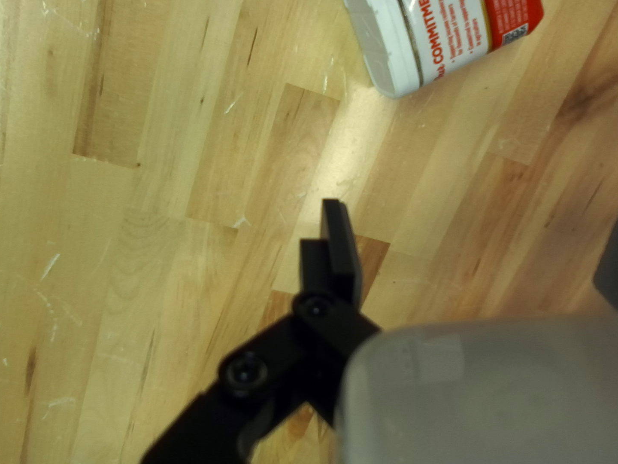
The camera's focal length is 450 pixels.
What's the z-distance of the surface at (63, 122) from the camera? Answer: The camera is 24.5 centimetres from the surface at (63, 122).
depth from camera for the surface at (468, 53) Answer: Around 23.4 centimetres.
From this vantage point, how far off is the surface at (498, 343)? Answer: About 7.6 centimetres from the camera.
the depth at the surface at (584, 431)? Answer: Somewhere near 6.3 centimetres.
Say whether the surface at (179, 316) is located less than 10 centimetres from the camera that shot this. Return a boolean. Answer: false
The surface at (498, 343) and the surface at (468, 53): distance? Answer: Somewhere around 19.7 centimetres.
